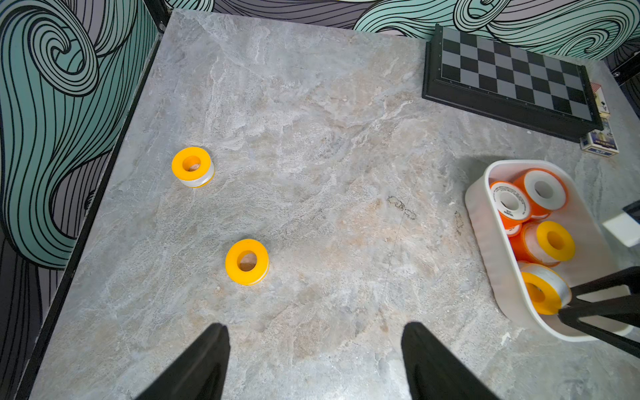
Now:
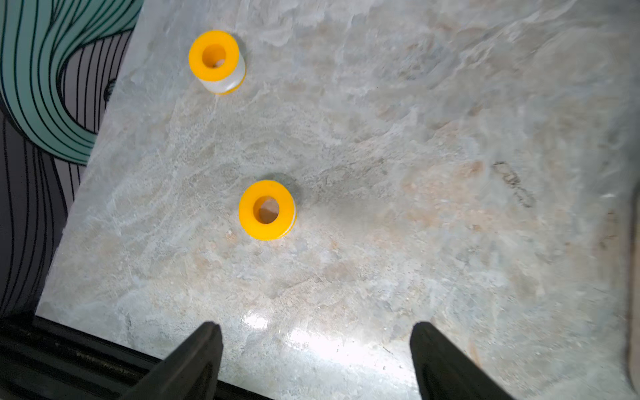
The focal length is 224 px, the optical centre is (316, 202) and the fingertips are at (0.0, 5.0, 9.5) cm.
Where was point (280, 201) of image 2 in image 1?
[257, 252]
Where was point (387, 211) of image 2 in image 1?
[332, 242]
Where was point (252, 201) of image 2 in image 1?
[235, 257]
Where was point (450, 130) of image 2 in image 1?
[357, 183]
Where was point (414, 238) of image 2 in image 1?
[353, 256]
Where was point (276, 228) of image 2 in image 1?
[257, 272]
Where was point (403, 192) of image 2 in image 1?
[339, 227]
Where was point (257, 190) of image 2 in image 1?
[238, 248]
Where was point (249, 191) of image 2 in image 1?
[231, 250]
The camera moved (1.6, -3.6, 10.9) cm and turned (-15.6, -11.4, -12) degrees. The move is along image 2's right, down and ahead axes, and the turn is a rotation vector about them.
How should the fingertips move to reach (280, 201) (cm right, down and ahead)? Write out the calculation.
In image 1: (257, 252)
Lens distortion: small
Without the rotation = (257, 252) rotated by (15.6, 11.4, 12) degrees = (301, 182)
Shift in x = 301 − 280 = 21 px
Pixels from centre = 301 − 316 = -15 px
Depth = (focal length × move right − pixels from centre × move ahead) ÷ shift = (224 × 1.6 − (-15) × 10.9) ÷ 21 = (358.4 − (-163.5)) ÷ 21 = 521.9 ÷ 21 = 24.9 cm
Right of the camera = (x − centre x) × depth ÷ focal length = (280 − 316) × 24.9 ÷ 224 = -4.0 cm
Down from the camera = (y − centre y) × depth ÷ focal length = (201 − 202) × 24.9 ÷ 224 = -0.1 cm
Offset = (right, down, depth) − fingertips = (-4.0, -0.1, 24.9) − (0.0, 5.0, 9.5) = (-4.0, -5.1, 15.4) cm
Between the fingers? no
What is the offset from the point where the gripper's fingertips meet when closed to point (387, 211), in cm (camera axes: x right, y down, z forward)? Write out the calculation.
In image 1: (332, 242)
Lens distortion: small, but non-square pixels can throw off triangulation
Depth by eye ≈ 25.9 cm
Right of the camera = (x − centre x) × depth ÷ focal length = (387 − 316) × 25.9 ÷ 224 = 8.2 cm
Down from the camera = (y − centre y) × depth ÷ focal length = (211 − 202) × 25.9 ÷ 224 = 1.0 cm
Offset = (right, down, depth) − fingertips = (8.2, 1.0, 25.9) − (0.0, 5.0, 9.5) = (8.2, -4.0, 16.4) cm
Between the fingers? no
